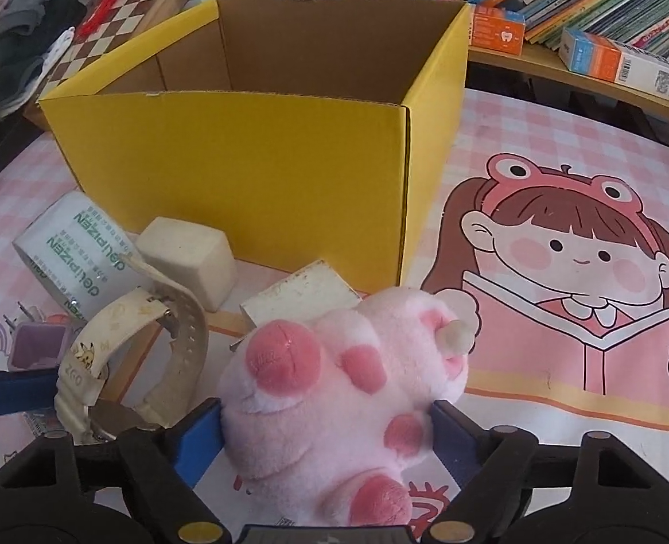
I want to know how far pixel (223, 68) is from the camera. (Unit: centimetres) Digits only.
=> 38.7
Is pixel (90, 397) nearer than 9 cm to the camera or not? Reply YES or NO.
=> NO
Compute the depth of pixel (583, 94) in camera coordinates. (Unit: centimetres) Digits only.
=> 58.7
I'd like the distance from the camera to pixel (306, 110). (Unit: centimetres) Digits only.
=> 16.5
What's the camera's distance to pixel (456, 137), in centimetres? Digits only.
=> 35.3
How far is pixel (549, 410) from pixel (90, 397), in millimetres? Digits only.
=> 211
